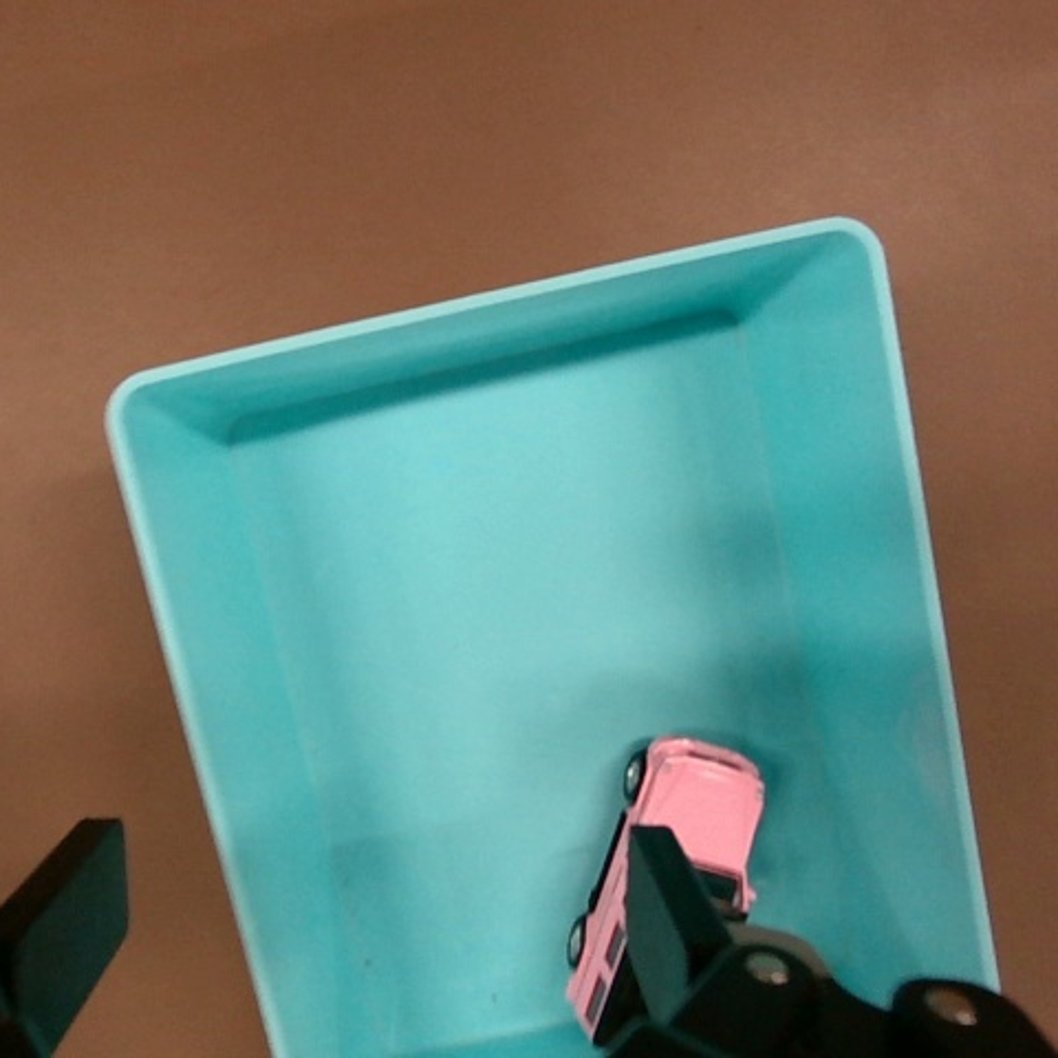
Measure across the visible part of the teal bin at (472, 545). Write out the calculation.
Actual size ≈ 23.6 cm
Edges: (185, 725), (935, 599)
Apparent size = √((935 − 185)² + (725 − 599)²) = 761 px
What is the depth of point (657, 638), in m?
0.36
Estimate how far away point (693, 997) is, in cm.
10.1
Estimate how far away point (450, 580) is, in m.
0.36
